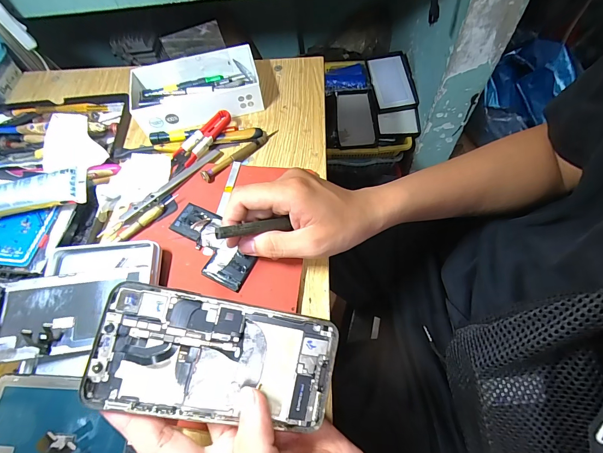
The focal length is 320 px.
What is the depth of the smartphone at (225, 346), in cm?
19.3
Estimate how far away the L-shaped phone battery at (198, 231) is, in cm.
30.5
